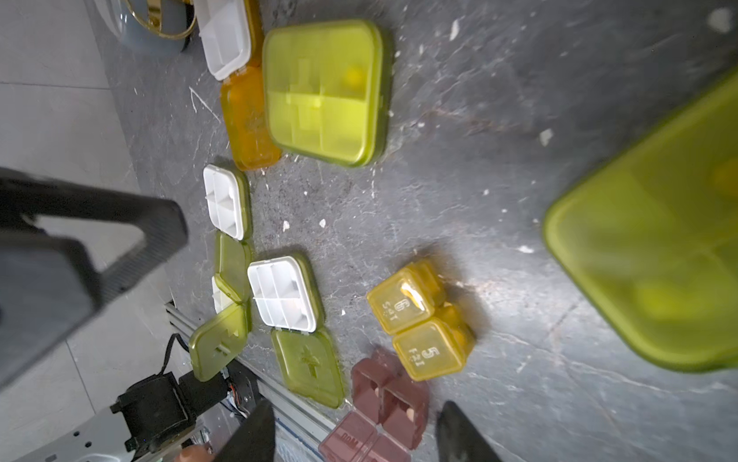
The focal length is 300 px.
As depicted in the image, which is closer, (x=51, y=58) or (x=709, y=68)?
(x=709, y=68)

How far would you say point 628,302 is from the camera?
0.111 meters

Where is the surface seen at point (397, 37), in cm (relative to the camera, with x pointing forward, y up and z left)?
(16.5, 9.7, -1.5)

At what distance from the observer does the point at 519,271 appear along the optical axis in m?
0.152

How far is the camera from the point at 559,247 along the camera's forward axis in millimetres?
122

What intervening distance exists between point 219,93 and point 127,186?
0.480 metres

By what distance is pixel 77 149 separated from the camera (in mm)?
556

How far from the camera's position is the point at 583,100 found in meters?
0.123

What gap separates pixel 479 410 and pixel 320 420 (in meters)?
0.208

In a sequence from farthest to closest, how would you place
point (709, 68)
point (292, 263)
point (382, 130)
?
point (292, 263) > point (382, 130) > point (709, 68)

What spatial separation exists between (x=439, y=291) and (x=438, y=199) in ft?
0.163

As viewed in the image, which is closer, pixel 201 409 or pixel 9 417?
pixel 201 409

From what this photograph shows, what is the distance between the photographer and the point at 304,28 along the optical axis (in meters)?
0.180

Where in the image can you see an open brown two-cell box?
(387,405)

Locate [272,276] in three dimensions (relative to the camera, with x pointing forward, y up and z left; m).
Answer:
(0.278, -0.041, 0.093)

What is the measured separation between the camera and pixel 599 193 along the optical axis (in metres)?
0.111

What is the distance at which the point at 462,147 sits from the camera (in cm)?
15.6

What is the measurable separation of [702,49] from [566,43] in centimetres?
3.9
